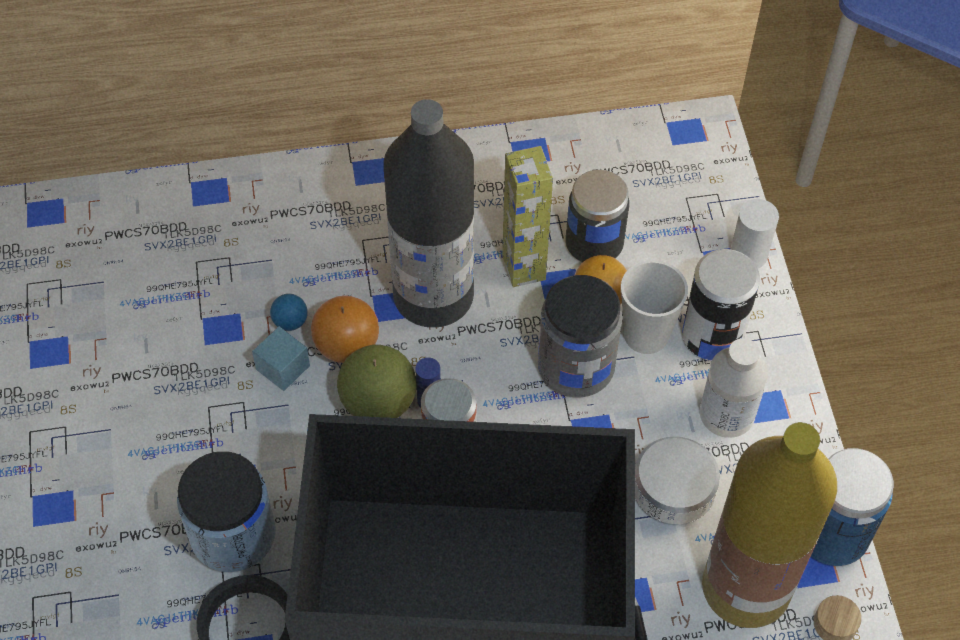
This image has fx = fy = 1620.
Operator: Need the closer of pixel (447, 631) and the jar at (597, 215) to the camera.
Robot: pixel (447, 631)
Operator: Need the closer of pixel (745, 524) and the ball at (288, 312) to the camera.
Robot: pixel (745, 524)
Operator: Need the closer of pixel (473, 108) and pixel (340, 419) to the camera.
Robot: pixel (340, 419)
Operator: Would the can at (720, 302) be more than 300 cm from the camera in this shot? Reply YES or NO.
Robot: NO
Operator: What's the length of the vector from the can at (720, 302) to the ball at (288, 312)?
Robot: 45 cm
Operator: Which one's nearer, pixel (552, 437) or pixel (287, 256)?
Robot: pixel (552, 437)
